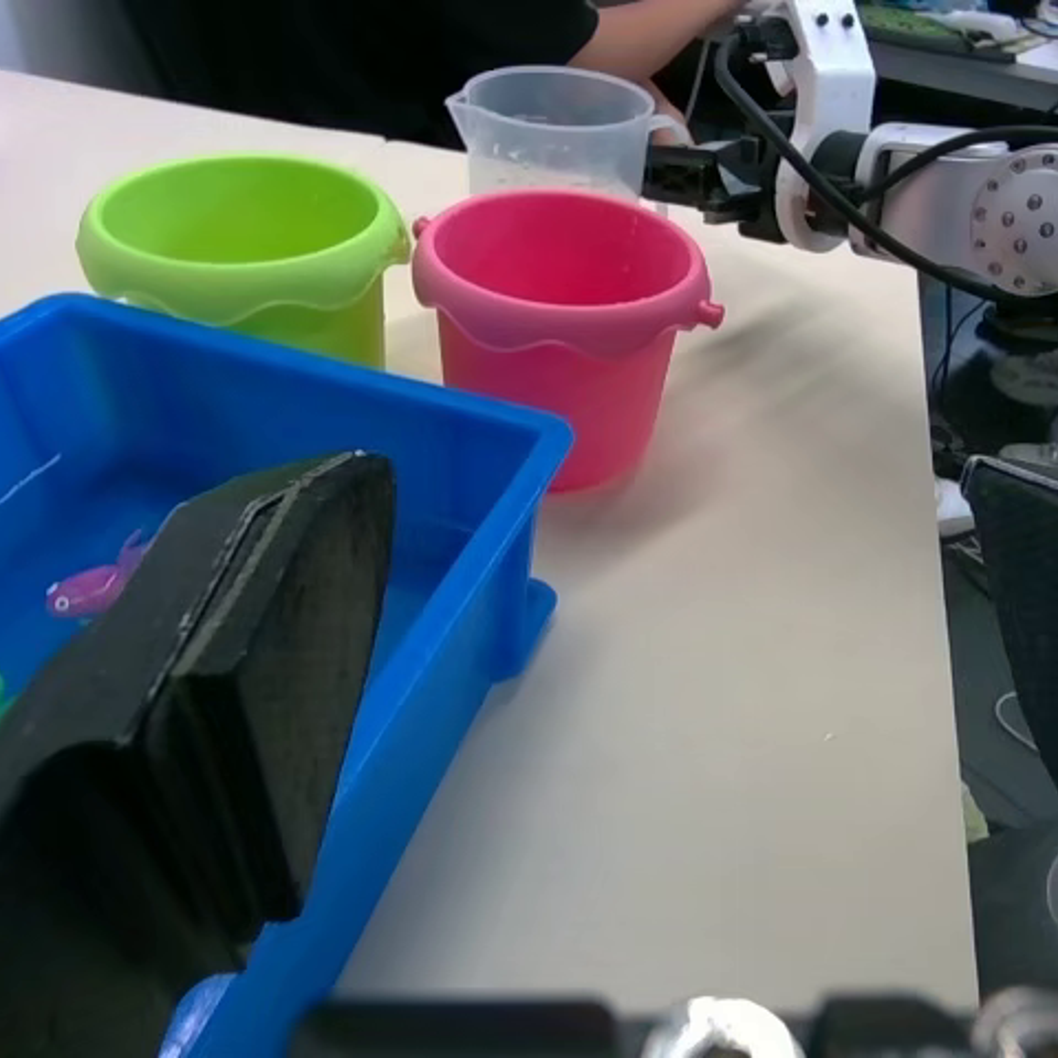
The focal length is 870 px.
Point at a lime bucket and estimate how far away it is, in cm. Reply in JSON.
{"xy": [153, 232], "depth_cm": 35.4}
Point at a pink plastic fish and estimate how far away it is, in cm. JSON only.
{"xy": [89, 594], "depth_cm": 27.2}
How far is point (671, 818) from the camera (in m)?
0.258
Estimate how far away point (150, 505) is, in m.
0.317
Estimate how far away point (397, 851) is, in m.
0.235
